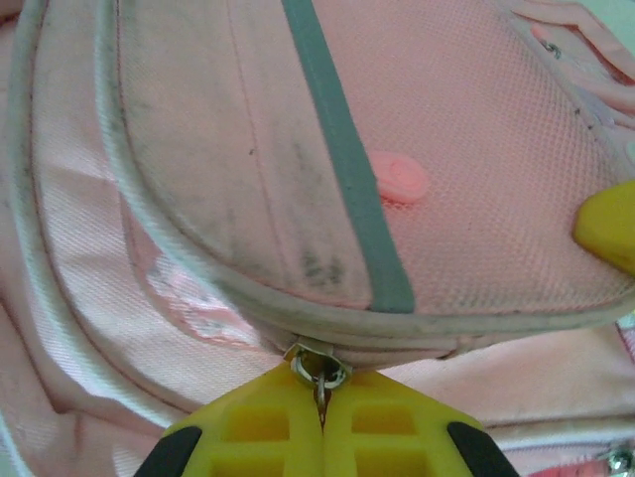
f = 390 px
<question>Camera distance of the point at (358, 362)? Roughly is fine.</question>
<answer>3 in.</answer>
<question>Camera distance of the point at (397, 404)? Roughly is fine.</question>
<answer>3 in.</answer>
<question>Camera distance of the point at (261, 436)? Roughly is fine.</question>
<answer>3 in.</answer>
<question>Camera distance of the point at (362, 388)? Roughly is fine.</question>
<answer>3 in.</answer>
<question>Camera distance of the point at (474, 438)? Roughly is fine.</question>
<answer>2 in.</answer>
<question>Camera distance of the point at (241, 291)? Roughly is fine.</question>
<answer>3 in.</answer>
